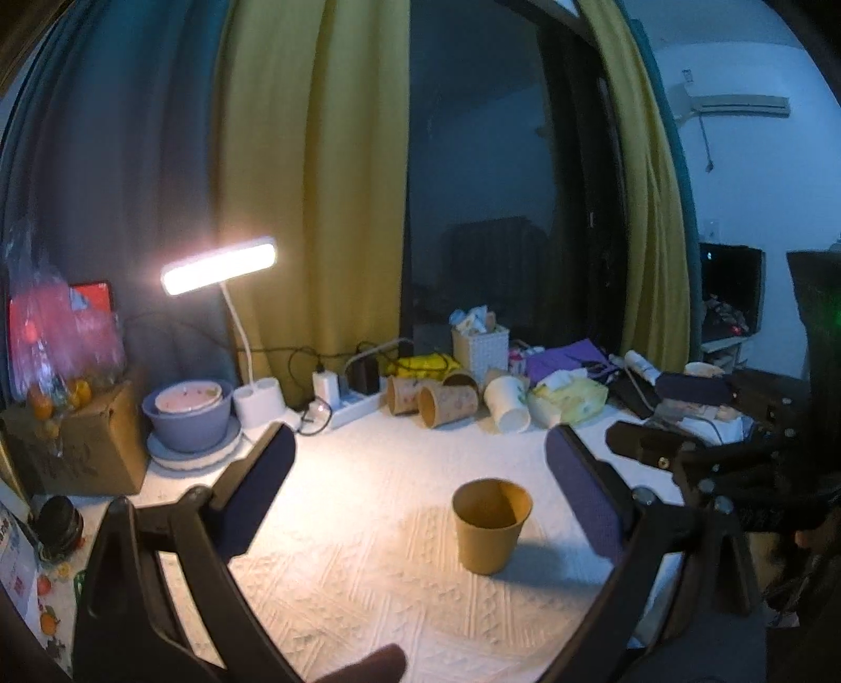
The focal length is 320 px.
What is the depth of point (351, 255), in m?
0.573
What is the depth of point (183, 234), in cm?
40.0
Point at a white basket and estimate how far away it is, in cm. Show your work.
Location: (477, 352)
Opposite edges: (455, 358), (508, 353)
Apparent size = √((508 - 455)² + (358 - 353)²) = 53 px
True size ≈ 11.8 cm
Depth = focal length · true size / apparent size = 320 · 11.8 / 53 = 71.2 cm
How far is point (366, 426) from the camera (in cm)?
54.9
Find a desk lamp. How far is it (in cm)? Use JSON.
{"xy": [258, 402], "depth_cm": 49.6}
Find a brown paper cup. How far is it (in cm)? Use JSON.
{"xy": [492, 510], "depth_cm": 28.0}
